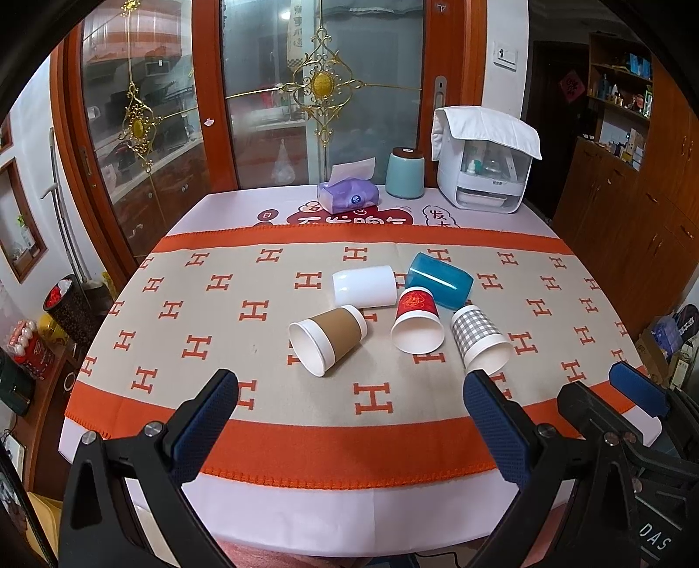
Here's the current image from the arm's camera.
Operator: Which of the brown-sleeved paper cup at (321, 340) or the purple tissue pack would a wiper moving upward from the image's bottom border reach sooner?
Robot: The brown-sleeved paper cup.
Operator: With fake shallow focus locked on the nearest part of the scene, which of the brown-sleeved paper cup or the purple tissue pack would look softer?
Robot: The purple tissue pack.
